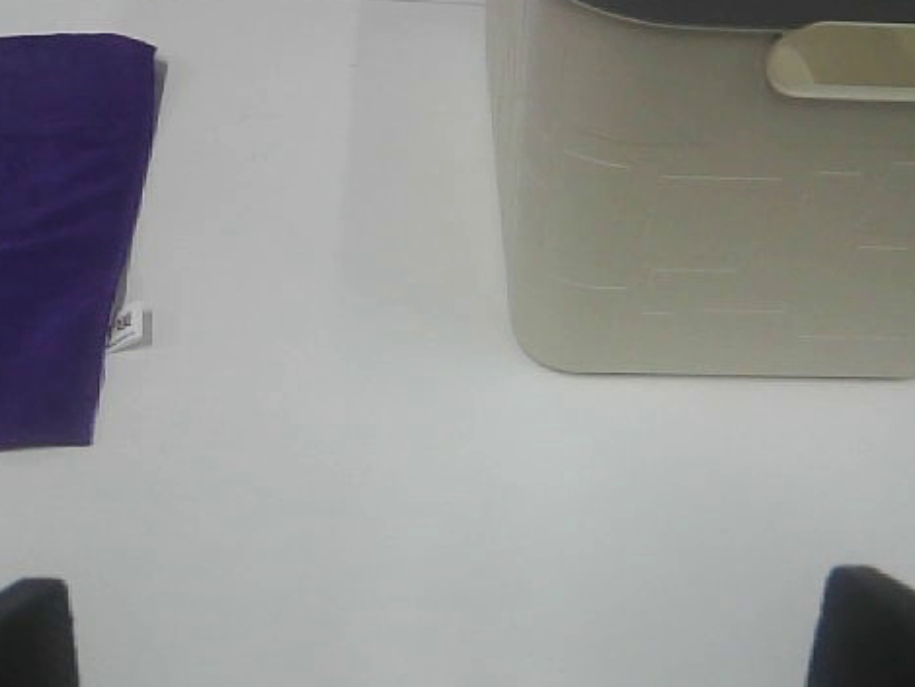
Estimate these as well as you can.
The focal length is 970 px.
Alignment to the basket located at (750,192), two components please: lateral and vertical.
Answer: 0.120 m right and 0.011 m up
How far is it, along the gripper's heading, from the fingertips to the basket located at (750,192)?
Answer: 0.259 m
